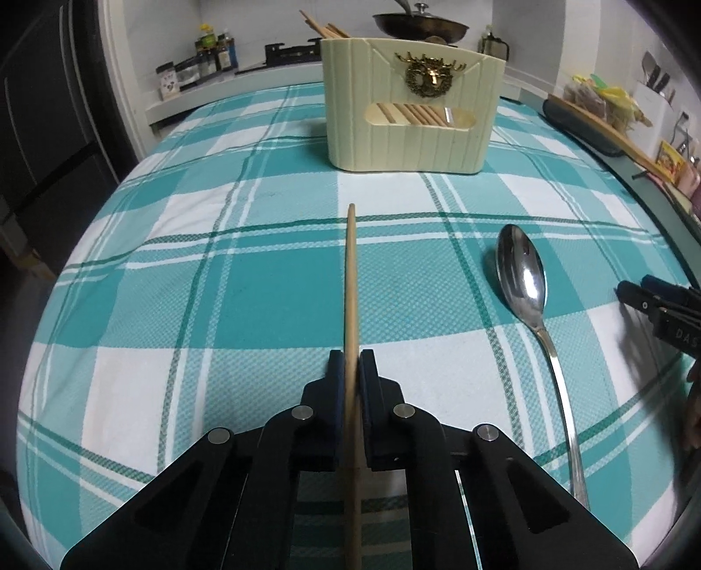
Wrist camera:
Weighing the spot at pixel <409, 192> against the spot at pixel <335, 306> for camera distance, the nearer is the spot at pixel <335, 306>.
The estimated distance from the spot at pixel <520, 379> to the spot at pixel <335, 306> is 10.8 centimetres.
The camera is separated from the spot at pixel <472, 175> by 23.3 centimetres.
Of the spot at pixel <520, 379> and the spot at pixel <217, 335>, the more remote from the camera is the spot at pixel <217, 335>.
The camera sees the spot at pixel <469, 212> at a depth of 19.5 centimetres.
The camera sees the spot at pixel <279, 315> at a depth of 14.4 centimetres.
